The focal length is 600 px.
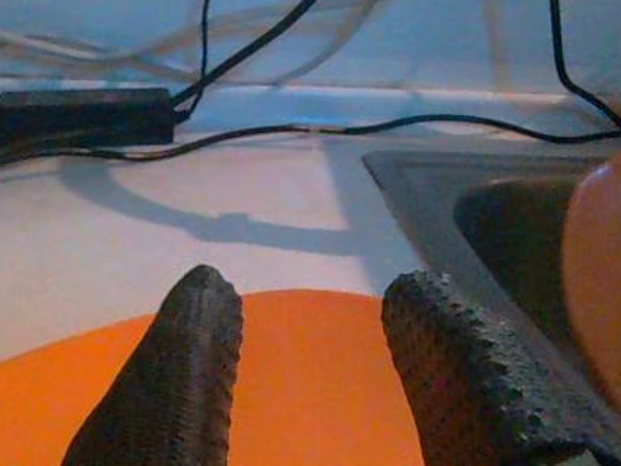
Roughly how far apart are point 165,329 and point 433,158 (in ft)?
1.34

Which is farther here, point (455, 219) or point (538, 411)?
point (455, 219)

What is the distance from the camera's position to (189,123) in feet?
1.57

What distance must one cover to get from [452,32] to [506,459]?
0.49 metres

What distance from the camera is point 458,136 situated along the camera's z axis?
52.1cm

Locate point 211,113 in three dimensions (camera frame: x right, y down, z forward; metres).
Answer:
(-0.084, -0.099, 0.488)

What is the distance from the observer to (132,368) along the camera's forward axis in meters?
0.07

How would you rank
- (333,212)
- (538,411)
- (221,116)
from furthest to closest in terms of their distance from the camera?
(221,116), (333,212), (538,411)

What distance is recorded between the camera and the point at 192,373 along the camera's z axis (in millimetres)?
70

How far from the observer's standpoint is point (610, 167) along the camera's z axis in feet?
1.02

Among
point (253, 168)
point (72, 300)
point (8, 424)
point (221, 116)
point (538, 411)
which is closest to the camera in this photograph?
point (538, 411)

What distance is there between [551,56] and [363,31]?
16.7 cm

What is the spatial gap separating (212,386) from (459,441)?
31 mm

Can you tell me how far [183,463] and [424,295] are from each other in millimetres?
46

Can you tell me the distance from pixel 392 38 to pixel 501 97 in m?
0.11

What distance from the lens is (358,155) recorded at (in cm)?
46.4

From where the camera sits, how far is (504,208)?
1.463ft

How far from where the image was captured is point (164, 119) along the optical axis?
1.476ft

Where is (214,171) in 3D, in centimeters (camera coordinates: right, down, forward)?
(-6.9, -4.2, 41.2)

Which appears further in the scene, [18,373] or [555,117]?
[555,117]

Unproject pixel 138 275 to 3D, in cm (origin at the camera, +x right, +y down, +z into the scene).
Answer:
(-8.4, 2.1, 27.9)

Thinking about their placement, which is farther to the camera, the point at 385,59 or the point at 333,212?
the point at 385,59

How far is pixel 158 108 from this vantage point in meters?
0.45
